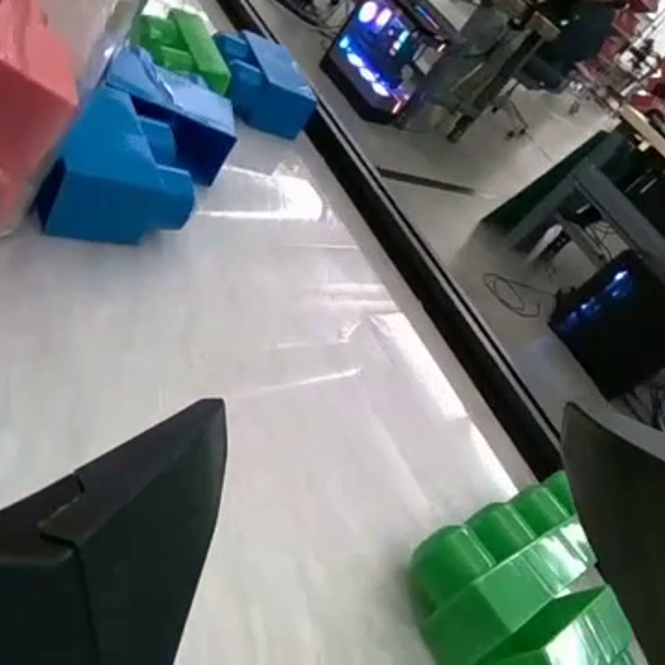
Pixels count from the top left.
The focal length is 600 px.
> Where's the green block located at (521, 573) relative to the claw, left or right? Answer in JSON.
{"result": "right"}
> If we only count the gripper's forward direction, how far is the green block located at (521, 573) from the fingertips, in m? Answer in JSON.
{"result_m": 0.070}
